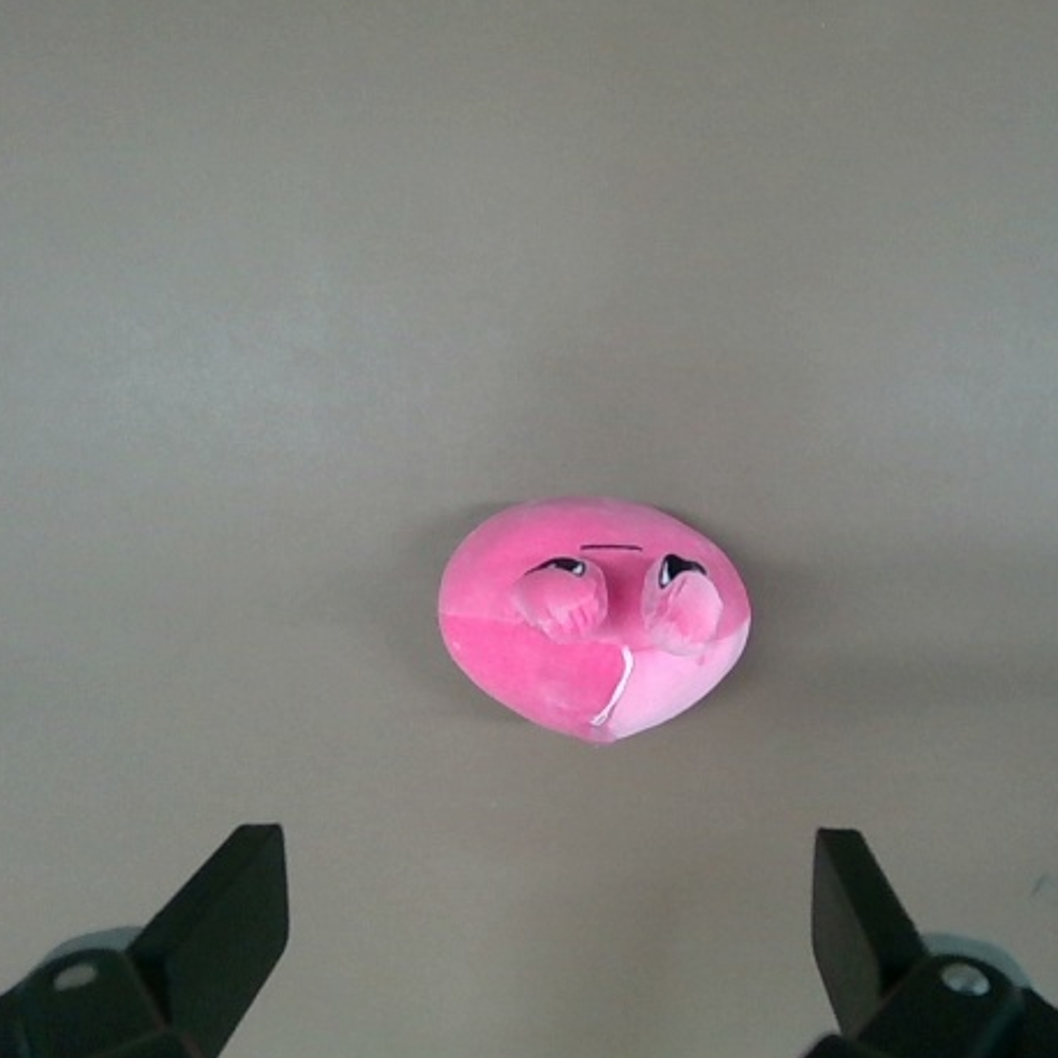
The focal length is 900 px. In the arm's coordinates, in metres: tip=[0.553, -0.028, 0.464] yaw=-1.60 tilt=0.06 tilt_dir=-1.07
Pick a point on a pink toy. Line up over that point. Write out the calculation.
Pink toy: at (594, 622)
Where the gripper would land: (559, 627)
Error right in the picture ≈ 0.019 m
Error up in the picture ≈ 0.002 m
Picture right, in the arm's axes = (cos(yaw), sin(yaw)) = (cos(-1.60), sin(-1.60)) = (-0.029, -1.000)
Picture up, in the arm's axes = (-sin(yaw), cos(yaw)) = (1.000, -0.029)
Move = error right × picture right + error up × picture up = 0.019 × (-0.029, -1.000) + 0.002 × (1.000, -0.029) = (0.001, -0.019) m
New position = tip + move = (0.553, -0.028) + (0.001, -0.019) = (0.554, -0.047) m
Distance to move = √(0.001² + (-0.019)²) = 0.019 m
Lined up before the move (within 0.02 m)? 0.019 < 0.02, so yes
